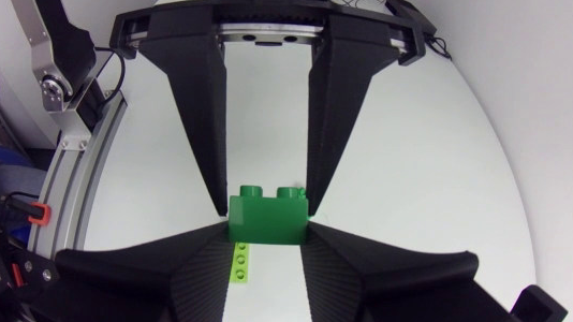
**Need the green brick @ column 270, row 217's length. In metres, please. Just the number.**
0.033

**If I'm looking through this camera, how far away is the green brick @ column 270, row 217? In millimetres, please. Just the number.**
95

